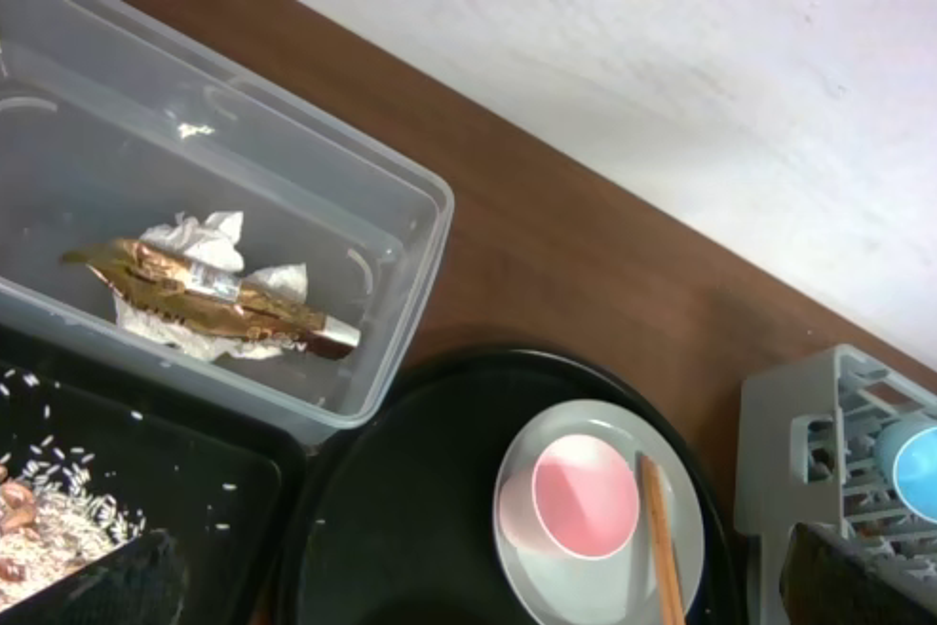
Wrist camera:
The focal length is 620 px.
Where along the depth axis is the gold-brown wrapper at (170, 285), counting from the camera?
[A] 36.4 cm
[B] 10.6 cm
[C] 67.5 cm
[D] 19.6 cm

A

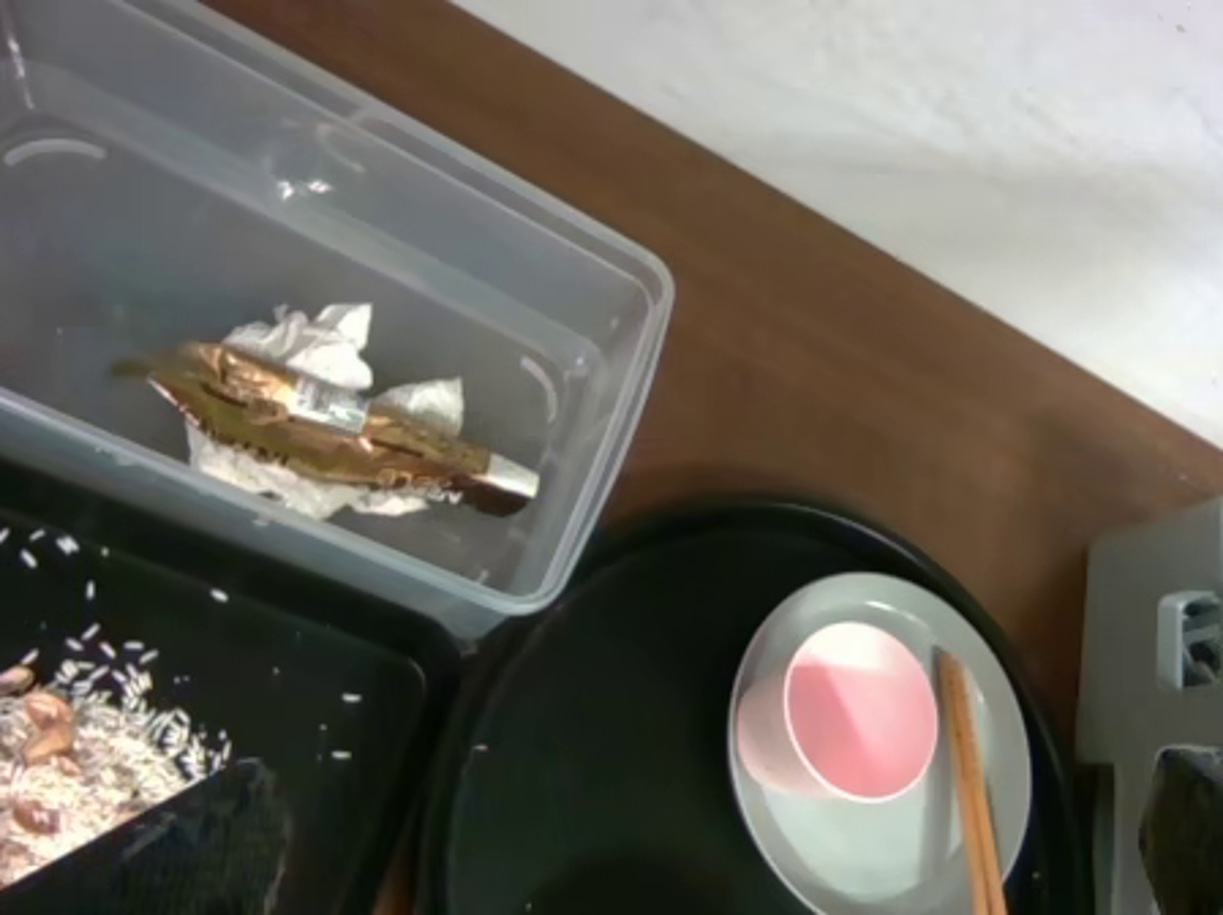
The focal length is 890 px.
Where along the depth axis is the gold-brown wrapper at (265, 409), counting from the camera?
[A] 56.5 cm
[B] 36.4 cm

B

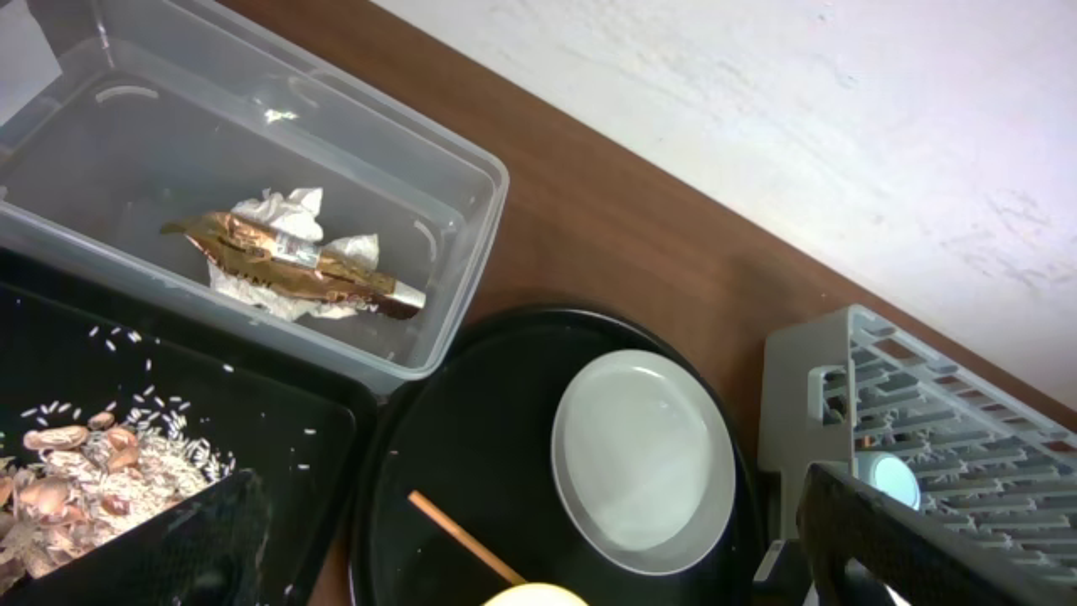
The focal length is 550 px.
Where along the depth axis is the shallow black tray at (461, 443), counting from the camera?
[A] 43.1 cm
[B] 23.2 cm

A

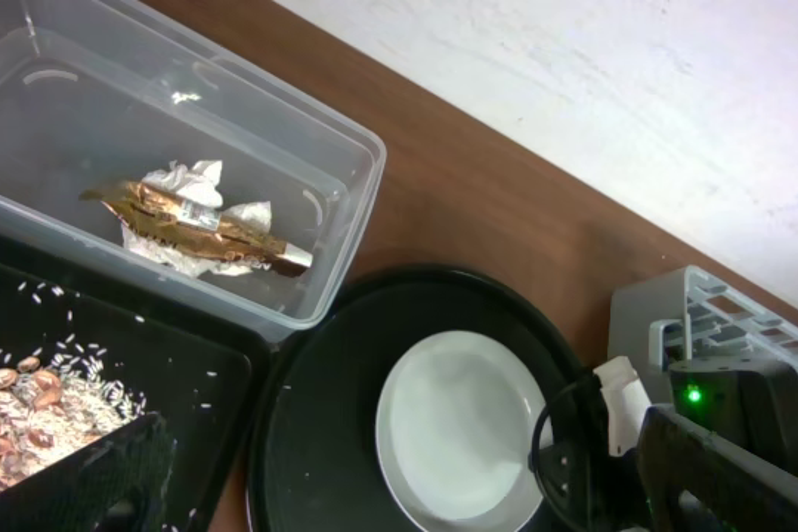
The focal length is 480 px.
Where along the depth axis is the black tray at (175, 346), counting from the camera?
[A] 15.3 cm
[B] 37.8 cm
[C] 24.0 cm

B

